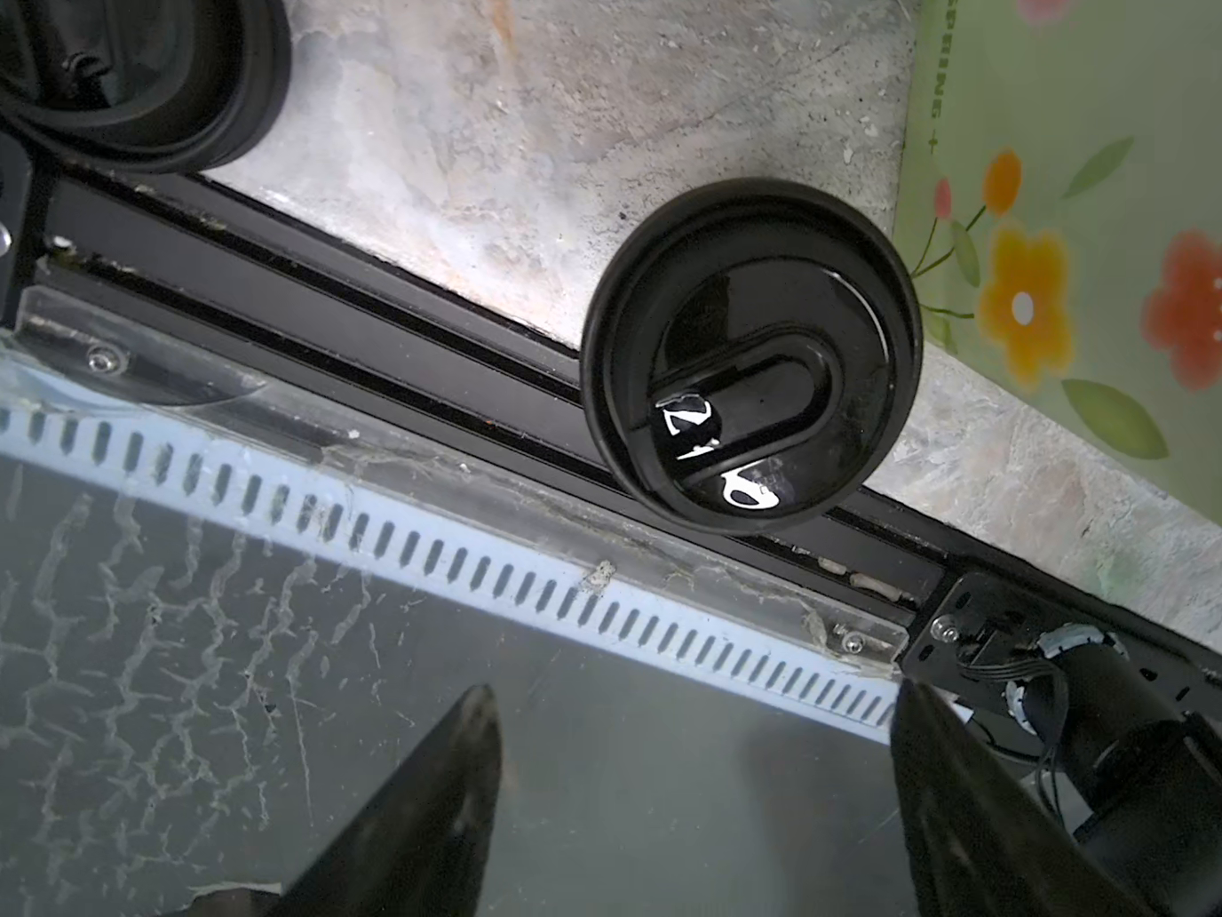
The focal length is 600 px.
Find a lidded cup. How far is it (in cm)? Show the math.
Location: (751, 354)
Endpoints: (583, 336), (918, 378)
Apparent span = √((918 - 583)² + (378 - 336)²) = 338 px
Physical span ≈ 8.5 cm
Distance = focal length × physical span / apparent span = 600 × 8.5 / 338 = 15.1 cm
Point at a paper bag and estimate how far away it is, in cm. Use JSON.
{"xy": [1204, 128], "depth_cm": 11.5}
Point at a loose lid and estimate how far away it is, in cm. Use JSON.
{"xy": [96, 7], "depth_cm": 17.5}
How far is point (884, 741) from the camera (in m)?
0.354
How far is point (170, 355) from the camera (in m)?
0.229
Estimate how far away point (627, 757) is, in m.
0.329
